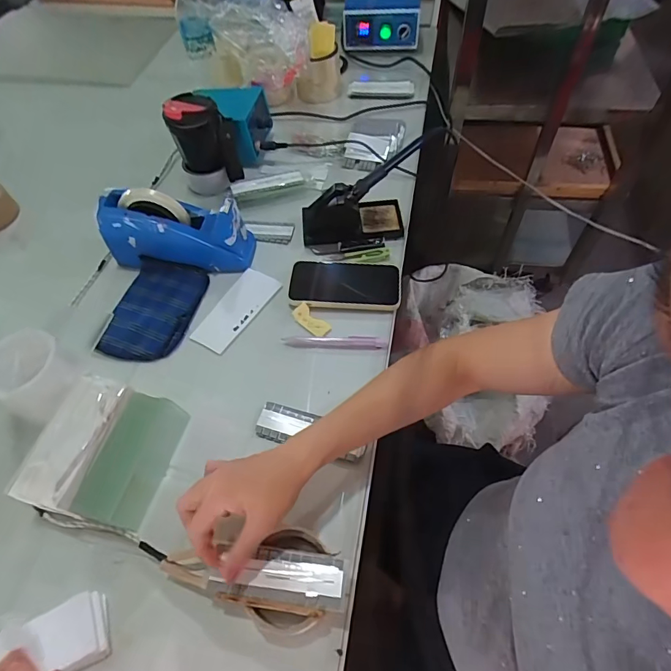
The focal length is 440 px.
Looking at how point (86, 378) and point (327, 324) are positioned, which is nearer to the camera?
point (86, 378)

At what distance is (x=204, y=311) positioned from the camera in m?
0.642

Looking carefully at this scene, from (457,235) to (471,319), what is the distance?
541mm

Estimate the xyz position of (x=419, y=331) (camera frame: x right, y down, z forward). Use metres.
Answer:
(0.196, -0.009, 1.023)

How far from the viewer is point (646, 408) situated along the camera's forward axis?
25.2 cm

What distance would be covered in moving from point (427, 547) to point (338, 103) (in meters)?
0.916

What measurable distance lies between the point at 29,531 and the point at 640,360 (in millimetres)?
594

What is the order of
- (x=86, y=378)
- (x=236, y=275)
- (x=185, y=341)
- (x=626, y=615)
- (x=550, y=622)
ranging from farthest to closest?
(x=236, y=275), (x=185, y=341), (x=86, y=378), (x=550, y=622), (x=626, y=615)

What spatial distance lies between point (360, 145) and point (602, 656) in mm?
793

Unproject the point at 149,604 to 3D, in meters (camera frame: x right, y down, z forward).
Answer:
(-0.187, 0.271, 0.438)

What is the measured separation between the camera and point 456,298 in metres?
1.086

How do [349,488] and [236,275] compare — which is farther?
[236,275]

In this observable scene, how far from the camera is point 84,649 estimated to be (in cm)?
40.7

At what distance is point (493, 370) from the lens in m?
0.421

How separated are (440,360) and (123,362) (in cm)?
42.4

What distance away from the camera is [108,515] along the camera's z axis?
0.458 meters

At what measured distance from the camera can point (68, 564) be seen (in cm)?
46.3

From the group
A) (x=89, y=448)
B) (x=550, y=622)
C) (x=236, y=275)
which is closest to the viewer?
(x=550, y=622)

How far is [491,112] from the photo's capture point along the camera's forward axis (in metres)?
1.174

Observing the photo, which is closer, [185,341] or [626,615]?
[626,615]

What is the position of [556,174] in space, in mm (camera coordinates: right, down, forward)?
(686, -500, 1353)

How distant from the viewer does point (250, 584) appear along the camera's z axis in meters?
0.410

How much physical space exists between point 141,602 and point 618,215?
1.536 m
